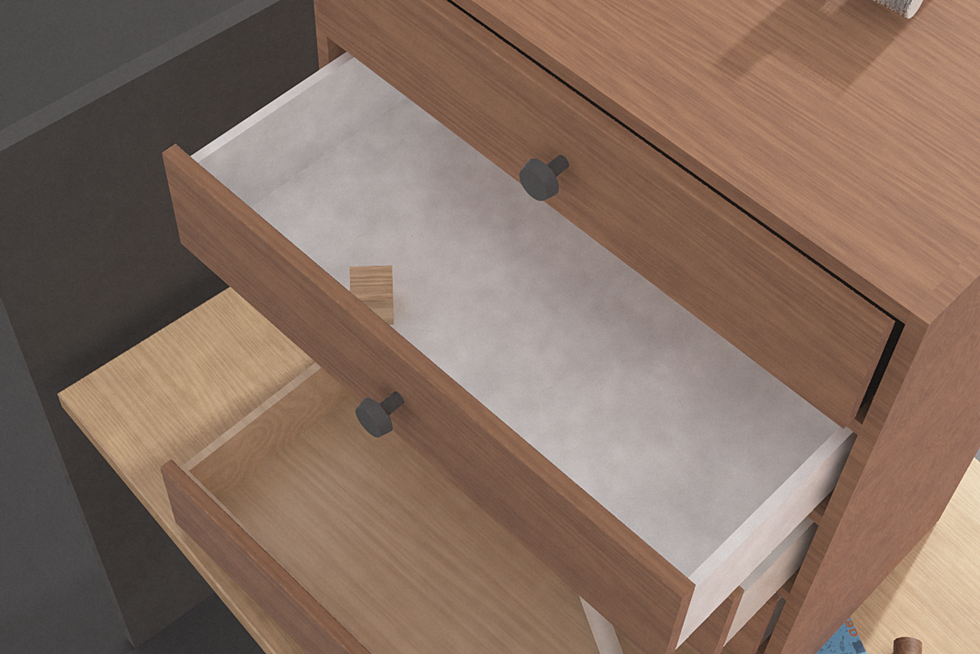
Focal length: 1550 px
Prompt: Compare point (x=405, y=516) with the cube at (x=374, y=289): which one is closer to the camera?
Response: cube at (x=374, y=289)

Prompt: Based on this photo, what's the distance between point (x=405, y=516) and the cube at (x=374, y=289)? Report lengths in m. Just the number.
Response: 0.38

Prompt: How far does point (x=282, y=374) lie from the point of view of this shot? Report lengths in m. Just the number.
Response: 1.52

Prompt: Give me the range from the camera to point (x=518, y=469). Report lengths in m. Just the number.
Response: 0.94

Prompt: I need the actual distance from point (x=352, y=201) to point (x=282, y=374), not the on-screen one. Report lengths in m. Just the number.
Response: 0.39

Prompt: Depth of point (x=352, y=201) from the viewer? Report lengths in m. Just the number.
Response: 1.17

Prompt: What's the distance from my viewpoint to point (x=217, y=549)? Report lengths in m. Just the number.
Response: 1.35

Prompt: Distance of point (x=257, y=394) from the lens? Report lengths in m. Just the number.
Response: 1.51

